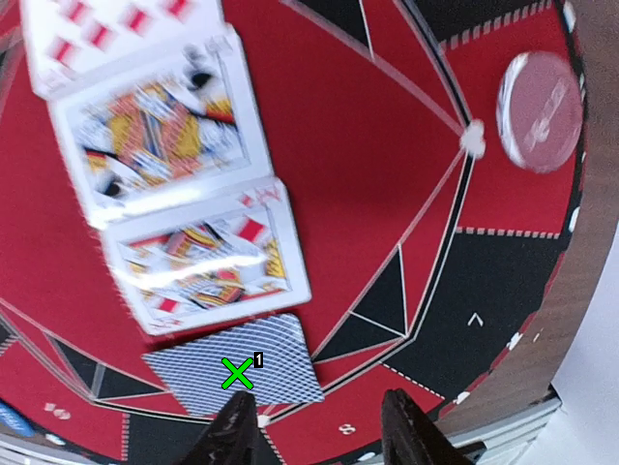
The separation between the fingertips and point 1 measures 87 millimetres.
